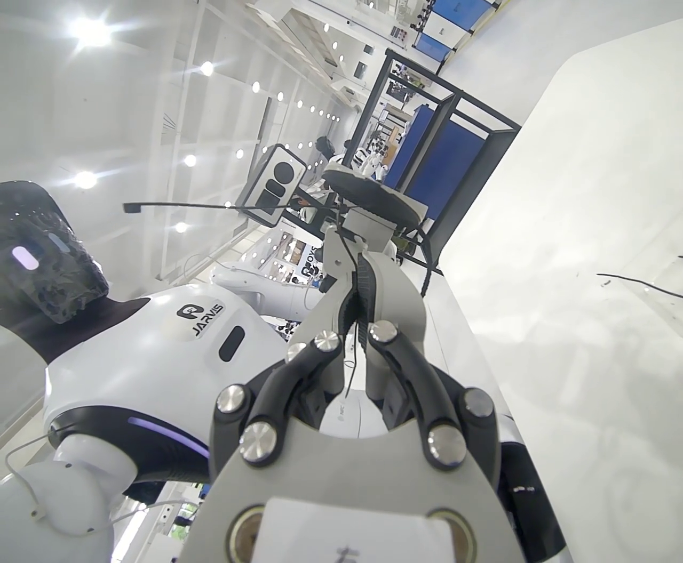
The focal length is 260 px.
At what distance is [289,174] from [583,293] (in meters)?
0.391

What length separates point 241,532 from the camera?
0.155ft

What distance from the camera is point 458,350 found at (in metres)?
1.457

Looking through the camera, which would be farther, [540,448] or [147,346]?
[147,346]

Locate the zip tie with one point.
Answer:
[182,206]

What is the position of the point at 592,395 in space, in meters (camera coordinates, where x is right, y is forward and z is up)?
(0.275, 0.259, -0.133)

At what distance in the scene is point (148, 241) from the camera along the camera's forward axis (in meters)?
4.262

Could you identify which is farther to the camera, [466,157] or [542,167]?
[466,157]

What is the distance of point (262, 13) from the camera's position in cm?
403.9

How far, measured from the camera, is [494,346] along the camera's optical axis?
0.425 meters

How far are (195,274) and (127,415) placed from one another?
606.9cm

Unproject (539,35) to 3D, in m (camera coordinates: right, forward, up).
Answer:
(1.721, 1.977, 2.060)

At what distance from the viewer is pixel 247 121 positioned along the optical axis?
5.189 m

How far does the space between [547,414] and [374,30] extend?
6659 millimetres

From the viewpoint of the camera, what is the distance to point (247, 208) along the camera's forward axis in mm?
223

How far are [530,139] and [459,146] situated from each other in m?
0.951

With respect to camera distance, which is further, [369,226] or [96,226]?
[96,226]

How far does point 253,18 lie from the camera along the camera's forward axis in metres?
4.071
